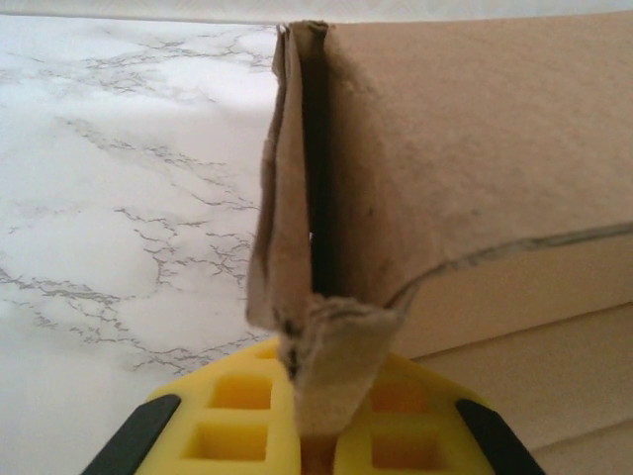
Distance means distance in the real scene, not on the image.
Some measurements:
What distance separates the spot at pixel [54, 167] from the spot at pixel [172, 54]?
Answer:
~0.126 meters
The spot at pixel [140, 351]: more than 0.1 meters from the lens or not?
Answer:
Yes
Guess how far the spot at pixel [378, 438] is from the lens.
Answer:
~0.057 meters
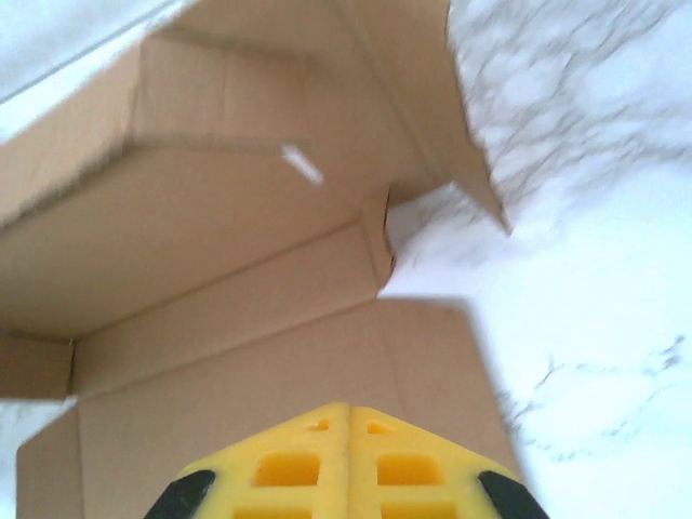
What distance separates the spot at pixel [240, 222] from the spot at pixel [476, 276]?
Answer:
~0.135 meters
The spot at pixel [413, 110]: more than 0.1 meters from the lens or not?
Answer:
Yes
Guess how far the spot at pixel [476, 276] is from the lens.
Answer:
~0.231 meters
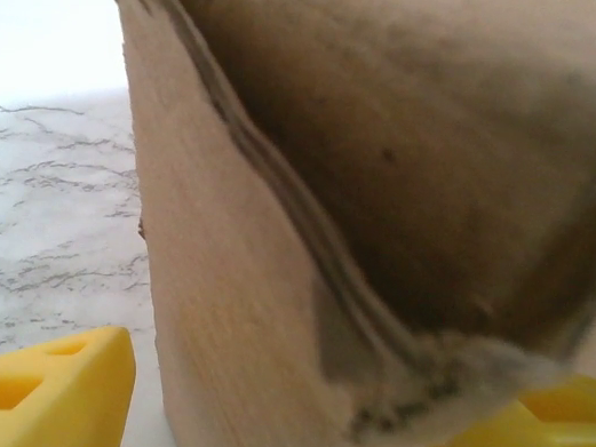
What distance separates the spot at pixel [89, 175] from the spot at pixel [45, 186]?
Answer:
~0.020 meters
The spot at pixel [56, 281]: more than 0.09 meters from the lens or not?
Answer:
Yes
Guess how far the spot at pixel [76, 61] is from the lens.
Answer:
~0.241 meters
